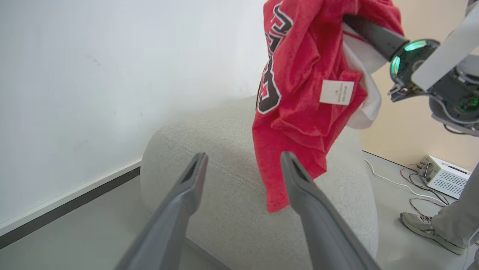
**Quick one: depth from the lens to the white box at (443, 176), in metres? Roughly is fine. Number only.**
1.16

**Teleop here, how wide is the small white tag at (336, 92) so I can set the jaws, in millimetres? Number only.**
33

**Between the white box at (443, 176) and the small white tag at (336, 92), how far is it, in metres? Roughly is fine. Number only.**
1.62

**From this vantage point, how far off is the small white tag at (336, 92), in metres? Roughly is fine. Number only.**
0.20

